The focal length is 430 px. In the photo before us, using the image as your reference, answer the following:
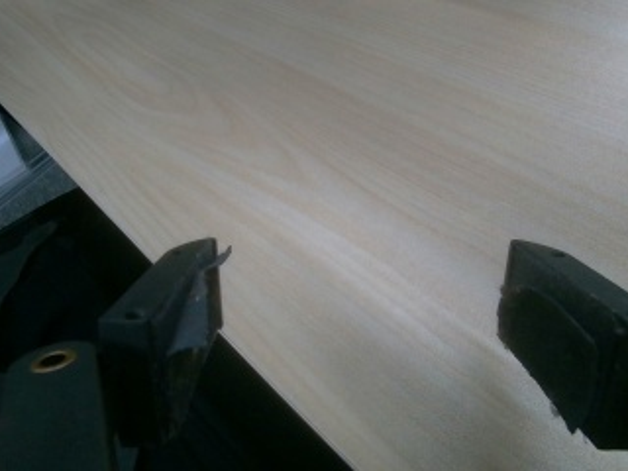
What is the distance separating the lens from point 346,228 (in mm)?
155

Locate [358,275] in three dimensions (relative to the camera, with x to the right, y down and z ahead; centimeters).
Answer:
(1.5, 1.4, 14.4)

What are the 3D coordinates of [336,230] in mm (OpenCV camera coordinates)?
(8, -2, 155)

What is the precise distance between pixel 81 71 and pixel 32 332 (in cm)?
18.2

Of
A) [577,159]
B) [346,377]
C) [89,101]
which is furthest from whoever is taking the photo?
[89,101]

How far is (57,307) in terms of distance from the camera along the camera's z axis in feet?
1.008

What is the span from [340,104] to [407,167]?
47 mm

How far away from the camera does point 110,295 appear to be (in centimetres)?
30.7

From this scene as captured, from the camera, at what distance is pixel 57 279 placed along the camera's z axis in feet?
1.049

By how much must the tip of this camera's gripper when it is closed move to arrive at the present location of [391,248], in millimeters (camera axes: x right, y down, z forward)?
(16, -2, 35)

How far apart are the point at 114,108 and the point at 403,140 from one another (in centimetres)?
15.1

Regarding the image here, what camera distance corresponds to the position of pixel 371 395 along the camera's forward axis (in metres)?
0.124

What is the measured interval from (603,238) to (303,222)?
10.0cm

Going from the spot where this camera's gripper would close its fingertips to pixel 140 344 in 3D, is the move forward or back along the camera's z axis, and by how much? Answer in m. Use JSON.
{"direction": "back", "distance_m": 0.046}

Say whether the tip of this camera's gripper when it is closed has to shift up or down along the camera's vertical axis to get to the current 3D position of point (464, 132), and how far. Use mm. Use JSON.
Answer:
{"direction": "up", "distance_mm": 47}

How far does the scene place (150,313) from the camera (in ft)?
0.224

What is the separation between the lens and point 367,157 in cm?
16.9

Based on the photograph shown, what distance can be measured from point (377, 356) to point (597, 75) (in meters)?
0.141

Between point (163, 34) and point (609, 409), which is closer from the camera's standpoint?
point (609, 409)

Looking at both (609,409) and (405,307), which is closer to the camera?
(609,409)

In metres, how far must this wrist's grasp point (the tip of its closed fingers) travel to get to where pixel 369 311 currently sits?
0.032

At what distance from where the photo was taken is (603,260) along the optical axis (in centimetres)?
12.9

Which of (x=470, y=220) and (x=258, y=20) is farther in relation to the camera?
(x=258, y=20)

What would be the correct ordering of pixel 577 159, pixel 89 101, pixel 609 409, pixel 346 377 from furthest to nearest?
pixel 89 101, pixel 577 159, pixel 346 377, pixel 609 409

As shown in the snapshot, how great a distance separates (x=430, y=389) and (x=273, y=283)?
6.2cm

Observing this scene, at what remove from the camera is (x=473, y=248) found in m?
0.140

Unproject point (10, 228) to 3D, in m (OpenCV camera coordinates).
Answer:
(-0.299, -0.007, 0.423)
